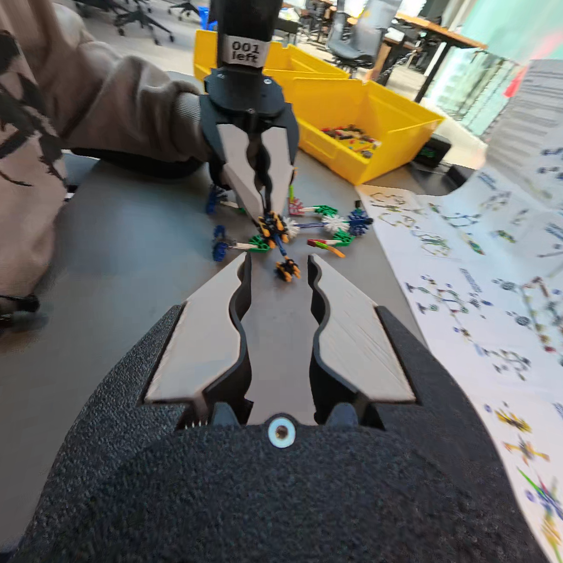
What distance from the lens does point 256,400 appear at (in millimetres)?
187

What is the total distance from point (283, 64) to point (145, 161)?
0.57 meters

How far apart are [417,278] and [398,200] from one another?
0.19 meters

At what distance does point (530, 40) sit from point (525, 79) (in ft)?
17.36

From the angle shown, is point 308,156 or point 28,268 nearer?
point 28,268

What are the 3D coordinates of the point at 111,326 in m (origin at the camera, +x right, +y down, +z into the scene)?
(-0.140, 0.037, 0.195)

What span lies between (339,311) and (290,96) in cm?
50.1

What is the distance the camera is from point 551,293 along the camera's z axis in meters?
0.30

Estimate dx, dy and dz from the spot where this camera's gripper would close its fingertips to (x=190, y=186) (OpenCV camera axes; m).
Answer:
(-0.129, -0.119, 0.180)

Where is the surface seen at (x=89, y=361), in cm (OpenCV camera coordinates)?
(-14.4, 6.0, 17.7)

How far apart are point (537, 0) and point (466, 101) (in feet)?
4.01

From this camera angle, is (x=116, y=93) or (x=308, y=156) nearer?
(x=116, y=93)

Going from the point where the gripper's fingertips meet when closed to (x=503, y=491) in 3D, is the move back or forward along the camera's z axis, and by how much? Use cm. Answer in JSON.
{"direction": "back", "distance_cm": 10.6}

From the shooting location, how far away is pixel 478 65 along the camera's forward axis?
4081 millimetres

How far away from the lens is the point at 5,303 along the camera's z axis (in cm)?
17.4

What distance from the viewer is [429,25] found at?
7.284 feet

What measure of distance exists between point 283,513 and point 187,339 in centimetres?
5.4

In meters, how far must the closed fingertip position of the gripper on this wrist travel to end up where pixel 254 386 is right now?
0.11

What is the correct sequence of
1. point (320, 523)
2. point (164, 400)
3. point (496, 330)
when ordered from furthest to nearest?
point (496, 330) > point (164, 400) > point (320, 523)

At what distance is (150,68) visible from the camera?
0.28m

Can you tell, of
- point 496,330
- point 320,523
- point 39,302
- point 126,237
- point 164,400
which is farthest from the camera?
point 496,330

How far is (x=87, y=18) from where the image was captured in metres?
2.87

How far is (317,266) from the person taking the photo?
0.398ft

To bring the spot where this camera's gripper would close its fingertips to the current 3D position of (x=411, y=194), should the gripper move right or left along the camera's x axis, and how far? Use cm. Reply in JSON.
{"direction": "right", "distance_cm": 25.8}

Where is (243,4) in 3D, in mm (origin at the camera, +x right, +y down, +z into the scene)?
(-28, -200, 170)

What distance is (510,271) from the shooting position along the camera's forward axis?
355 millimetres

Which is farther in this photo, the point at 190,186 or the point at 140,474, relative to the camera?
the point at 190,186
